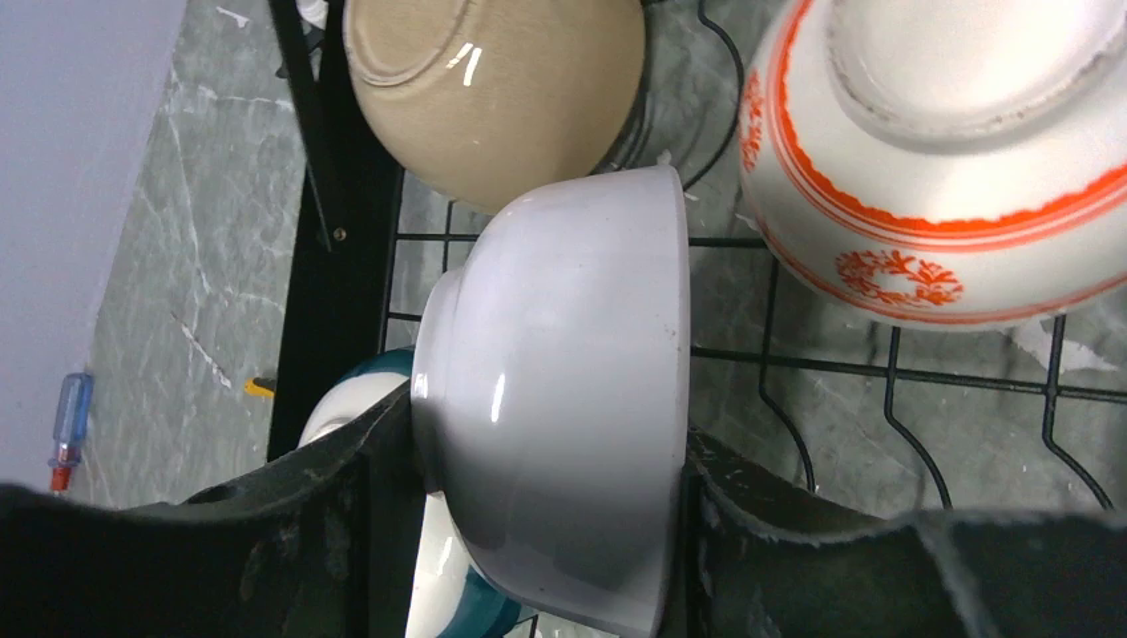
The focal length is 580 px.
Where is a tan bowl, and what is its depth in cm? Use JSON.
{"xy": [495, 80], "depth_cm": 17.9}
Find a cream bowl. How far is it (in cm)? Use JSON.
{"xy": [549, 375], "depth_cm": 9.4}
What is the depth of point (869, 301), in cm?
14.9
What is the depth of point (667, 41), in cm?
22.9
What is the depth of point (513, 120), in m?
0.188
